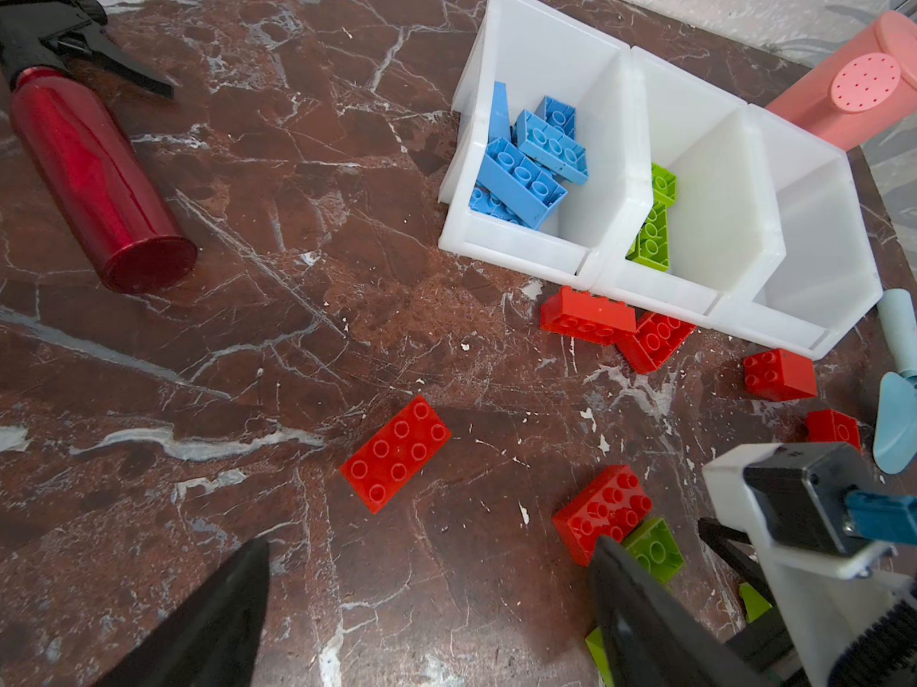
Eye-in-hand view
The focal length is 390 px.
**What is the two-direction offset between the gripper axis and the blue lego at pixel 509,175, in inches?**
In the gripper's frame, pointing the fingers straight at the blue lego at pixel 509,175 calls for a shift of 2.3in to the right and 2.5in up.

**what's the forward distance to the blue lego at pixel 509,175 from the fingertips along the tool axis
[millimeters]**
225mm ahead.

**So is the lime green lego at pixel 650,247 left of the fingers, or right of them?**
right

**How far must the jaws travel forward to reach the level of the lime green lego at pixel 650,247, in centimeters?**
Still 27.0cm.

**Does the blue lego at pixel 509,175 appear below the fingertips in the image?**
No.

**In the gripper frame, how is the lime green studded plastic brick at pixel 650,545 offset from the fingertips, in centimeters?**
Shift 15.5cm to the right, 14.8cm down and 11.5cm forward.

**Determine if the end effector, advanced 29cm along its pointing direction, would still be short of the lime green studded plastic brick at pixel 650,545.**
No

